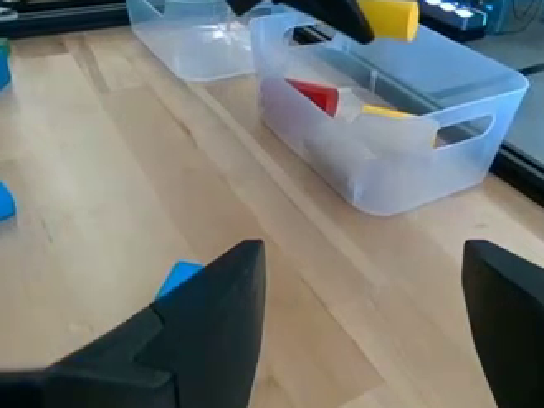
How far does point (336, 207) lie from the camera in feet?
1.236

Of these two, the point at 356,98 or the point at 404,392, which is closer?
the point at 404,392

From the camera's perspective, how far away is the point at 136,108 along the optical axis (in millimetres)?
483

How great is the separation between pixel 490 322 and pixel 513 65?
10.633 feet

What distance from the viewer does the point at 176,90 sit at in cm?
51.7

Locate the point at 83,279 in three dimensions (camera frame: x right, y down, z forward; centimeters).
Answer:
(-10.7, 4.3, 31.7)

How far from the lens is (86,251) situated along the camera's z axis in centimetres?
33.6

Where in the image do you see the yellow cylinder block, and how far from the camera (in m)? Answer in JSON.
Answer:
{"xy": [389, 18], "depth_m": 0.393}

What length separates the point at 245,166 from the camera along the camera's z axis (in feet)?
1.364

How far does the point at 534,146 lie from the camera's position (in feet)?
7.263

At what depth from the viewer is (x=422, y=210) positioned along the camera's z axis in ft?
1.238

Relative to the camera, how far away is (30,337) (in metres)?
0.284

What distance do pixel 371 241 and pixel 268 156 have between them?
121 mm

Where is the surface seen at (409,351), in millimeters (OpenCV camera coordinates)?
(73, 78, 282)

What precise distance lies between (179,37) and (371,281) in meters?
0.319

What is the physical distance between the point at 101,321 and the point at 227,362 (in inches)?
9.11

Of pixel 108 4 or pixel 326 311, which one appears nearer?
pixel 326 311

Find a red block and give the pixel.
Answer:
[314, 96]

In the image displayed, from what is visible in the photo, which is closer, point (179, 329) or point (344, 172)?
point (179, 329)
